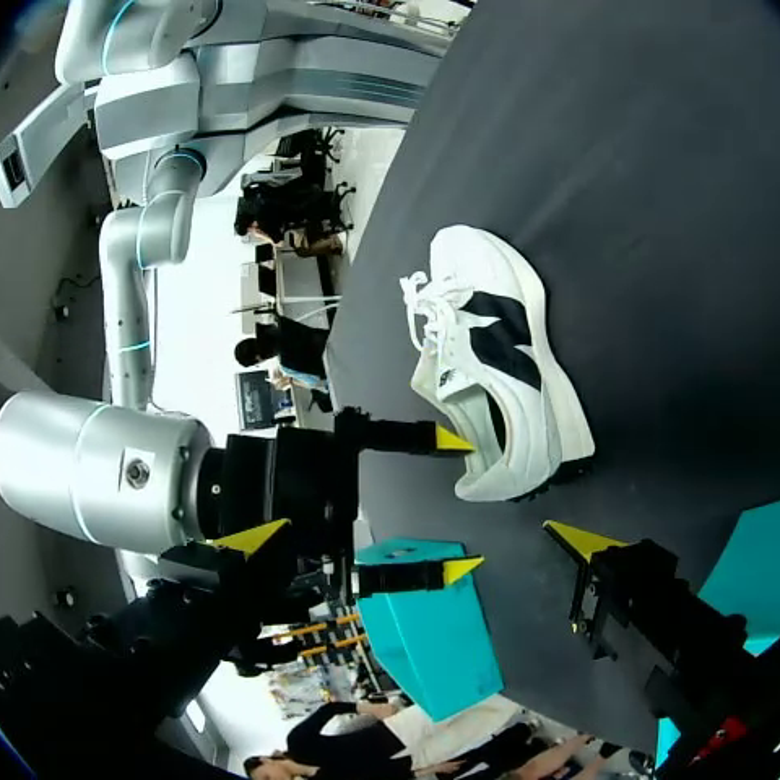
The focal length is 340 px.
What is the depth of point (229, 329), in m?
3.21
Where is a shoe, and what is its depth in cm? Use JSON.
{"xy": [493, 381], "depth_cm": 26.3}
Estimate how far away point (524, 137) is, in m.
0.27
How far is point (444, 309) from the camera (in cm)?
30.3
